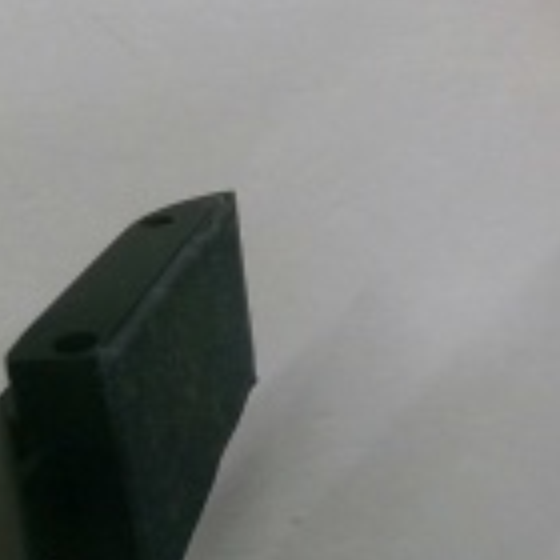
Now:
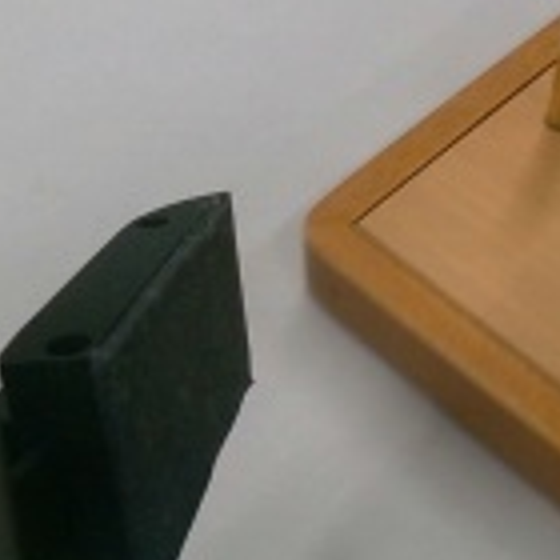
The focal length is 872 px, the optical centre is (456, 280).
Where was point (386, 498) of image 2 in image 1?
[387, 198]
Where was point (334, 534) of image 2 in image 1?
[327, 227]
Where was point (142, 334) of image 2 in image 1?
on the gripper
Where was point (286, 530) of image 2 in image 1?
[275, 219]
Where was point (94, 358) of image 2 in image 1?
on the gripper
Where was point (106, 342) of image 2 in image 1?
on the gripper
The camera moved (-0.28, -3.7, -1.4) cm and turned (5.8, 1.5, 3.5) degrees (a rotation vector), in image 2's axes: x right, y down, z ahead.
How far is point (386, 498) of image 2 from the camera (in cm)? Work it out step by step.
Match in image 1: (387, 198)
Lens distortion: small
Without the rotation = (387, 198) rotated by (-5.8, -1.5, -3.5) degrees = (362, 291)
Parallax in y = 291 - 498 = -207 px
Pixels from centre = 291 - 280 = 11 px
Depth = (focal length * move down - pixels from centre * move ahead) / parallax = (872 * (-3.7) - 11 * (-1.4)) / (-207) = (-3226.4 - (-15.4)) / (-207) = -3211 / (-207) = 15.5 cm
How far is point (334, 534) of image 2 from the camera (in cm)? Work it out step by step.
Match in image 1: (327, 227)
Lens distortion: small
Without the rotation = (327, 227) rotated by (-5.8, -1.5, -3.5) degrees = (303, 324)
Parallax in y = 324 - 534 = -210 px
Pixels from centre = 324 - 280 = 44 px
Depth = (focal length * move down - pixels from centre * move ahead) / parallax = (872 * (-3.7) - 44 * (-1.4)) / (-210) = (-3226.4 - (-61.6)) / (-210) = -3164.8 / (-210) = 15.1 cm
